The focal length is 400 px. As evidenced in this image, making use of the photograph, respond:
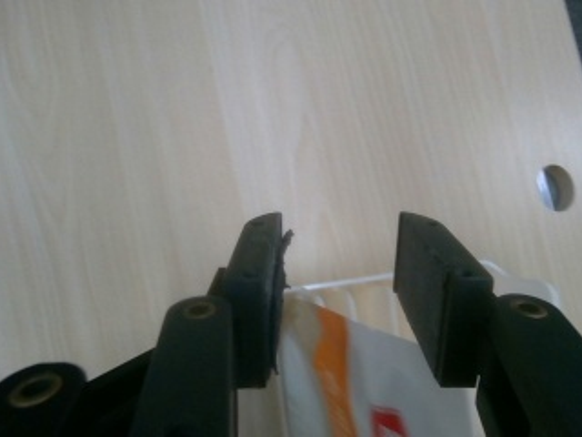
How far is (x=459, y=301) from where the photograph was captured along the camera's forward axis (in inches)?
2.85

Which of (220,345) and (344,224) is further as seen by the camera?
(344,224)

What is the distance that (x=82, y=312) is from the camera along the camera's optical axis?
279 mm

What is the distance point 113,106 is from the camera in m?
0.301

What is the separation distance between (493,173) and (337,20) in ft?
0.694

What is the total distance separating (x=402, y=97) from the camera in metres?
0.369

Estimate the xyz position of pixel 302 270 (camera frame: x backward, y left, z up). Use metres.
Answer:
(-0.322, -0.010, -0.042)

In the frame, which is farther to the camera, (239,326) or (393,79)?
(393,79)

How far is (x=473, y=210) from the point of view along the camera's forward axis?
14.71 inches

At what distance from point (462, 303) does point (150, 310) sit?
10.23 inches

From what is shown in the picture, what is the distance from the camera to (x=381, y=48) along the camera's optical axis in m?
0.369

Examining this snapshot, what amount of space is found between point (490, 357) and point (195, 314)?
0.175ft

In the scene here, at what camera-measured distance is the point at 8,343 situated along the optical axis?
0.871 feet

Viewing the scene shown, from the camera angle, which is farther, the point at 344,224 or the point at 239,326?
the point at 344,224

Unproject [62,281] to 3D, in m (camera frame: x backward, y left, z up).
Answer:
(-0.278, 0.158, -0.044)

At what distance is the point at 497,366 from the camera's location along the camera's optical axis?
0.066m

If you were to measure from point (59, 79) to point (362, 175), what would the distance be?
24.8 cm

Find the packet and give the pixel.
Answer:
(348, 365)
